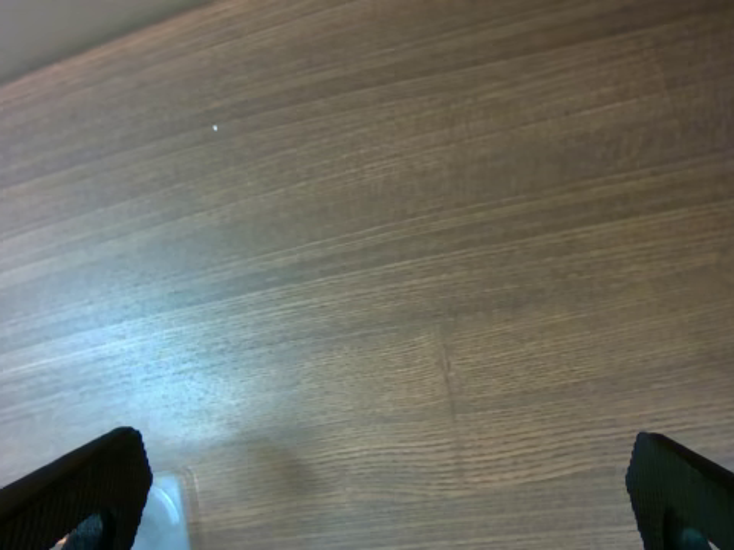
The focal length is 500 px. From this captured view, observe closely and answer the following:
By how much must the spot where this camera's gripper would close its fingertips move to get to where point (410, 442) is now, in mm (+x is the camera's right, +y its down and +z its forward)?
(23, 69, 212)

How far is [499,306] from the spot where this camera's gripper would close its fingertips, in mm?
225

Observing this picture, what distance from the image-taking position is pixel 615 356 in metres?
0.28

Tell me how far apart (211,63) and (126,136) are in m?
0.09

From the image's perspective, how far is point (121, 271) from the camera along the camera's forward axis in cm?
37.8

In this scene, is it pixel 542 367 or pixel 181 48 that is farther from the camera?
pixel 181 48

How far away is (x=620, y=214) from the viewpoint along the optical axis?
11.59 inches

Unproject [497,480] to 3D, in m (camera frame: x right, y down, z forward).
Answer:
(0.078, 0.122, 0.291)

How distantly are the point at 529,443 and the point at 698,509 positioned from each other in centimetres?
23.1

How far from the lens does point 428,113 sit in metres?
0.34

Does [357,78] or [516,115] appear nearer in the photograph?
[516,115]

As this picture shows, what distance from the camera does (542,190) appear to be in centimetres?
30.8

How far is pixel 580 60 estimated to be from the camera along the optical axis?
314 mm

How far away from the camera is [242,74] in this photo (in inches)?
14.81

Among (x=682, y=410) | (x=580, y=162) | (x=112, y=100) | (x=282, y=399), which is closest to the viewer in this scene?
(x=682, y=410)

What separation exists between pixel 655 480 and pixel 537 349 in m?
0.22

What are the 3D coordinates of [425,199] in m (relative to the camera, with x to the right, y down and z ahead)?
(0.039, -0.050, 0.326)

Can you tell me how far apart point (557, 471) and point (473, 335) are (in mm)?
92

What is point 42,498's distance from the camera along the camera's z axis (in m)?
0.07

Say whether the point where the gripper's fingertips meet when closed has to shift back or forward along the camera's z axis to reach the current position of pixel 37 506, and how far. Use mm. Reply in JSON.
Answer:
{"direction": "back", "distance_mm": 26}

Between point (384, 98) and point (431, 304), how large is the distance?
14.8 cm

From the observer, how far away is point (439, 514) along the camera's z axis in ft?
0.97

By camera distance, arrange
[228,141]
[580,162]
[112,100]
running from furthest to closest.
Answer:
1. [112,100]
2. [228,141]
3. [580,162]

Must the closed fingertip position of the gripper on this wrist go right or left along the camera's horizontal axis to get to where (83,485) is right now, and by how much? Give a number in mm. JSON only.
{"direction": "left", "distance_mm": 48}

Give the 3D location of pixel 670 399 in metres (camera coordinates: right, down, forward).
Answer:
(0.173, 0.071, 0.273)

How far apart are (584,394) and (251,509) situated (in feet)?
0.73

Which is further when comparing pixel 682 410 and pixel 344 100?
pixel 344 100
